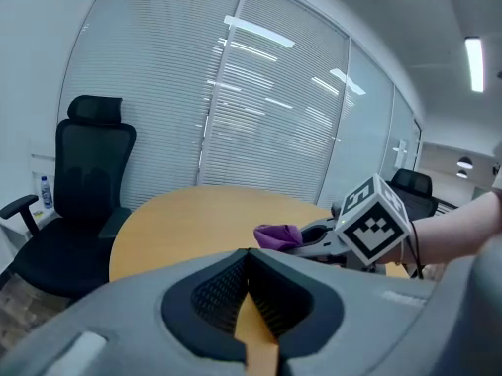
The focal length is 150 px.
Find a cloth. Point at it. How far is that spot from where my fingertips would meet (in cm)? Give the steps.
Where the fingertips would meet: pixel (261, 244), depth ≈ 11.0 cm
Cloth: pixel (278, 235), depth ≈ 23.2 cm
Ahead = object depth − fingertip depth = 23.2 − 11.0 = 12.2 cm
Right of the fingertips ≈ 3.7 cm
Down from the fingertips ≈ 4.3 cm
Straight-line distance = √(ahead² + right² + down²) = √(12.2² + 3.7² + 4.3²) = 13.5 cm
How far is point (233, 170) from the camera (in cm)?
106.1
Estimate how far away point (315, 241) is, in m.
0.206
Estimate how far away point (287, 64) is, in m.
0.980
